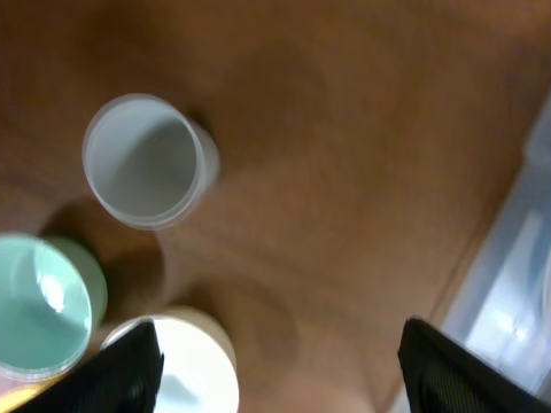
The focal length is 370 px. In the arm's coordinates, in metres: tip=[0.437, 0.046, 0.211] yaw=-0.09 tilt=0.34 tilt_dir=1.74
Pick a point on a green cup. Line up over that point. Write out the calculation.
Green cup: pixel (29, 290)
Spot straight below the gripper: (306, 212)
Gap right in the picture ~ -0.260 m
Gap up in the picture ~ -0.081 m
Picture right, in the arm's axes = (cos(yaw), sin(yaw)) = (cos(-0.09), sin(-0.09)) = (0.996, -0.090)
Picture up, in the arm's axes = (-sin(yaw), cos(yaw)) = (0.090, 0.996)
Move = gap right * picture right + gap up * picture up = -0.260 * (0.996, -0.090) + (-0.081) * (0.090, 0.996) = (-0.266, -0.057) m
Target = tip + move = (0.437, 0.046) + (-0.266, -0.057) = (0.171, -0.011) m
Length of the move = sqrt((-0.266)**2 + (-0.057)**2) = 0.272 m
Lined up to begin with (within 0.02 m)? 0.272 >= 0.02, so no
